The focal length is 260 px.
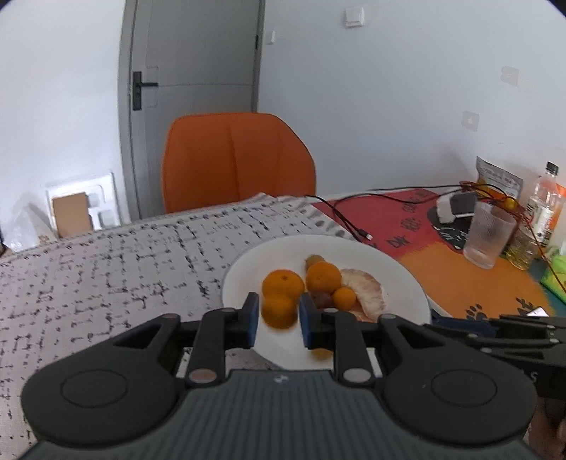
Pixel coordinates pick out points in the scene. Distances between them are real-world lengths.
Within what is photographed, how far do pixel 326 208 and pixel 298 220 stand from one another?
0.292ft

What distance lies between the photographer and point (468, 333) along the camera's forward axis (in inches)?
5.34

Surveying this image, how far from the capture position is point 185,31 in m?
1.113

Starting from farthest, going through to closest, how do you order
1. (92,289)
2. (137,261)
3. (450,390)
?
(137,261), (92,289), (450,390)

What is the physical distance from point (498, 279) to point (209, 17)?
1.801 metres

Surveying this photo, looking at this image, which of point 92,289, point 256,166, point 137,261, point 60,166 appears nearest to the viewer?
point 92,289

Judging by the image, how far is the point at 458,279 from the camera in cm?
33.8

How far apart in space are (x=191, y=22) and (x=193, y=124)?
1106 mm

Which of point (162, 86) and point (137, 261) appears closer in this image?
point (137, 261)

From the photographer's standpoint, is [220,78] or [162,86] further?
[220,78]

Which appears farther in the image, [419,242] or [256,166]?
[256,166]

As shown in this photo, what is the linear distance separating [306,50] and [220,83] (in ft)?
1.968

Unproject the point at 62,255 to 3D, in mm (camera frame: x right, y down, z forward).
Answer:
(-335, 29, 300)

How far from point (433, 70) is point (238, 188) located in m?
0.733

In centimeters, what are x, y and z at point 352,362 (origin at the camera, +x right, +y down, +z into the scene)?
(2.0, 3.5, 6.5)

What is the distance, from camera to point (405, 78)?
2.291ft

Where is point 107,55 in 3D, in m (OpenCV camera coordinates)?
(-0.963, -1.001, 0.951)

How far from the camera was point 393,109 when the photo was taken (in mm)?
788

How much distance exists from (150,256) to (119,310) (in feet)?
0.338

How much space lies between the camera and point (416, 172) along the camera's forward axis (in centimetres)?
78.4

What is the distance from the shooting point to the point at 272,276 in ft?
0.836

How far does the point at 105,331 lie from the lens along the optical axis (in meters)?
0.204

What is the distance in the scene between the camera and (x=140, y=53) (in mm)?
1054
